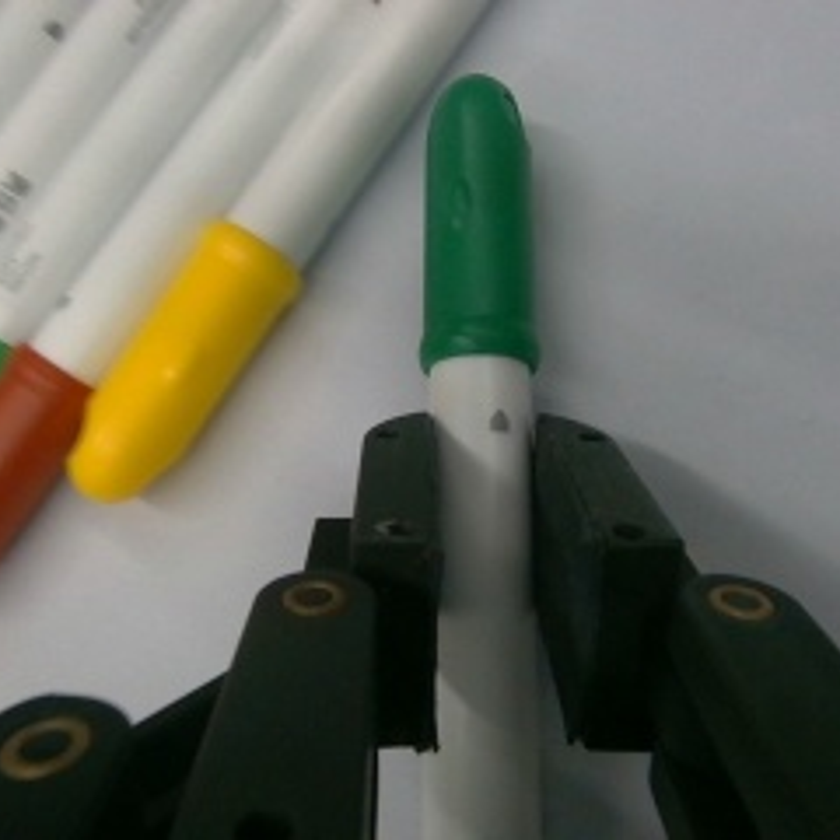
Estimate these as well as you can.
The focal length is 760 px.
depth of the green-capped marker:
9 cm.
